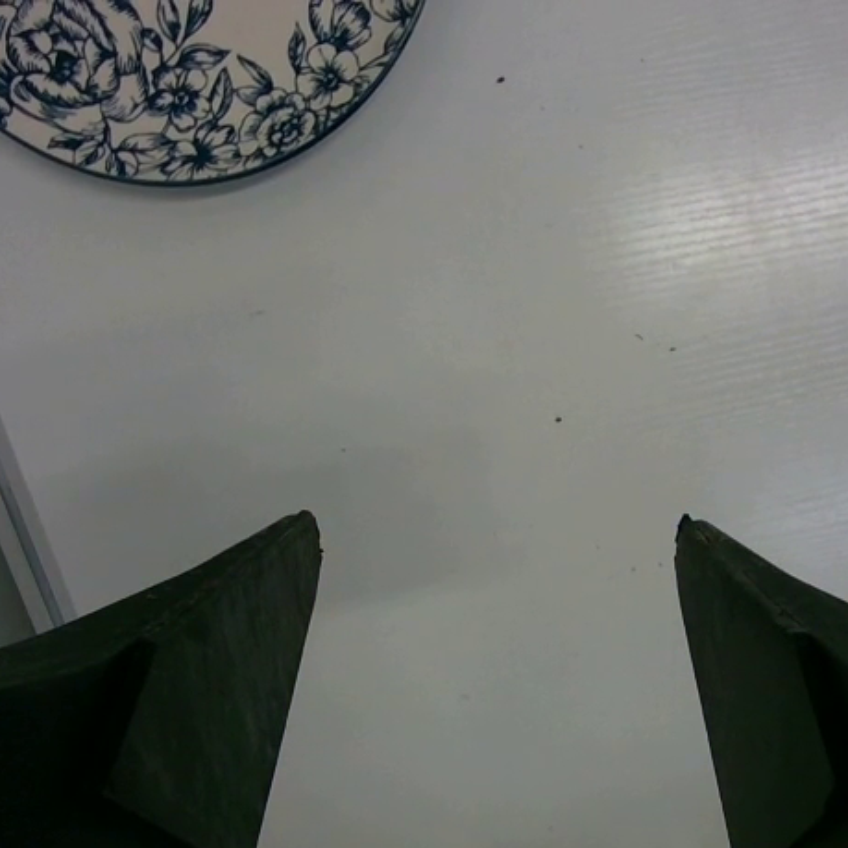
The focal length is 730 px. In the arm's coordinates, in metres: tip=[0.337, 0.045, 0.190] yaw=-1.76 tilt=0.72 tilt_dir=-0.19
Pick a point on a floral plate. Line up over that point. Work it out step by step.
Floral plate: at (172, 85)
Going straight down, the gripper lands at: (512, 424)
Error right in the picture ~ -0.133 m
Error up in the picture ~ 0.138 m
Picture right, in the arm's axes = (cos(yaw), sin(yaw)) = (cos(-1.76), sin(-1.76)) = (-0.188, -0.982)
Picture up, in the arm's axes = (-sin(yaw), cos(yaw)) = (0.982, -0.188)
Move = error right * picture right + error up * picture up = -0.133 * (-0.188, -0.982) + 0.138 * (0.982, -0.188) = (0.161, 0.105) m
New position = tip + move = (0.337, 0.045) + (0.161, 0.105) = (0.498, 0.150) m
Length of the move = sqrt(0.161**2 + 0.105**2) = 0.192 m
Lined up before the move (within 0.02 m)? 0.192 >= 0.02, so no
